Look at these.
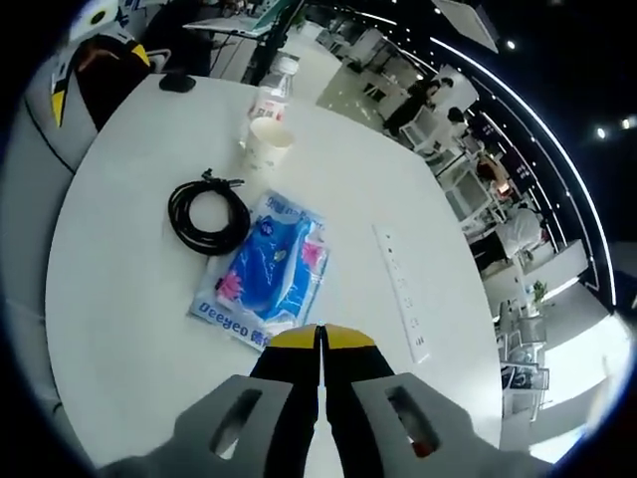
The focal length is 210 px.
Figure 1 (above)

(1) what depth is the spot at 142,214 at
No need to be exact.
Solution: Roughly 0.20 m.
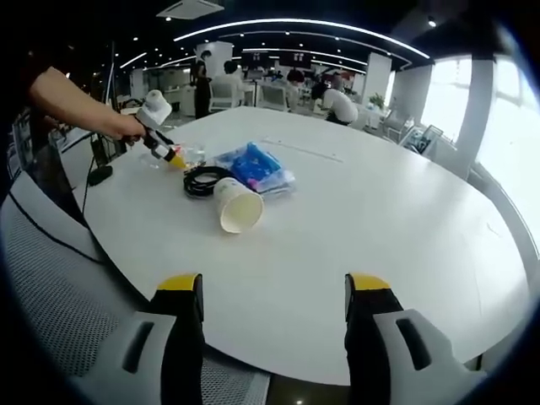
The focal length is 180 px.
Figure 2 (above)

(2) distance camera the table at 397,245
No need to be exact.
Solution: Its depth is about 0.28 m.
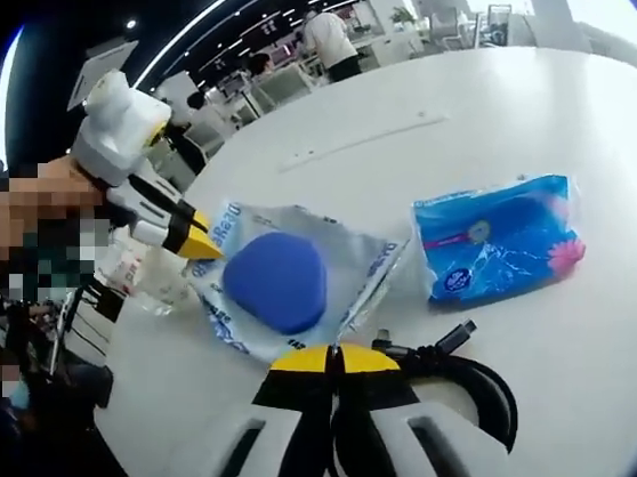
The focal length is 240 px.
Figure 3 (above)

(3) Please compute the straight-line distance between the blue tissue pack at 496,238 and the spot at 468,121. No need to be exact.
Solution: Best guess: 0.22 m.
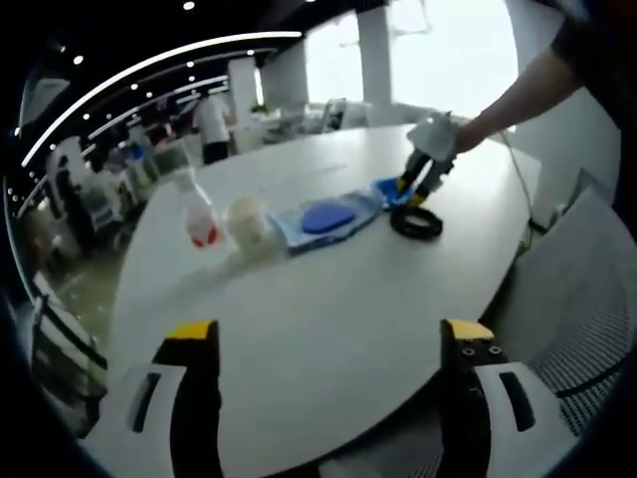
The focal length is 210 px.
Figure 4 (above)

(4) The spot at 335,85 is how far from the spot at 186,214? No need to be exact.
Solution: Approximately 4.02 m.
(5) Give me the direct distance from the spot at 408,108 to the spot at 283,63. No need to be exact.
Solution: About 3.69 m apart.
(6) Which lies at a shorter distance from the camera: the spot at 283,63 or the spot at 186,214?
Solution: The spot at 186,214 sits closer.
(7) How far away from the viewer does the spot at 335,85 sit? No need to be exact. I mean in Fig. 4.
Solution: About 3.18 m.
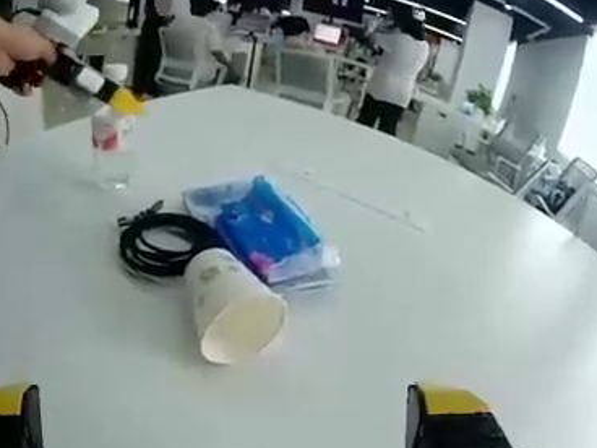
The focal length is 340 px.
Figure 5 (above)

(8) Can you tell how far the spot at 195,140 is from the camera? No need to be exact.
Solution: That's 0.65 m.
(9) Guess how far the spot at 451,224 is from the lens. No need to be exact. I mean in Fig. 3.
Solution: 0.14 m from the camera.
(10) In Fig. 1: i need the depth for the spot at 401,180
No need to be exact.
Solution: The camera is 0.62 m from the spot at 401,180.
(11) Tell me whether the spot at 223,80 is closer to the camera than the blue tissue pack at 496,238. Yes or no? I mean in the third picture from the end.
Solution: no
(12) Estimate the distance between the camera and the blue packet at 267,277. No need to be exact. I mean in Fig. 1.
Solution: That's 0.22 m.
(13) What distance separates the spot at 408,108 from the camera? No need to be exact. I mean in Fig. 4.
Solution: Somewhere near 2.26 m.
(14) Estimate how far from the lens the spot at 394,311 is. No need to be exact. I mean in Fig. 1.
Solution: Around 0.34 m.
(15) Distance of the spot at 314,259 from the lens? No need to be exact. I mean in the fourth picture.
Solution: Depth: 0.34 m.
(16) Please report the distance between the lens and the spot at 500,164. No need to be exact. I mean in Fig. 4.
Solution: I'd estimate 0.72 m.
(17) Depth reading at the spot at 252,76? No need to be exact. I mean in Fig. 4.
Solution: It's roughly 3.91 m from the lens.
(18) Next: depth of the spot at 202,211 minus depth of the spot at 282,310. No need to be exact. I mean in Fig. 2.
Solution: Close to 0.12 m.
